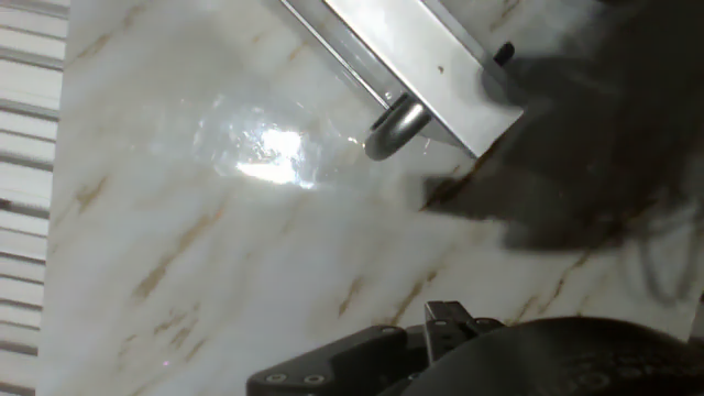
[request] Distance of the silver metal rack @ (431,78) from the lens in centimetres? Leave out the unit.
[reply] 17.3
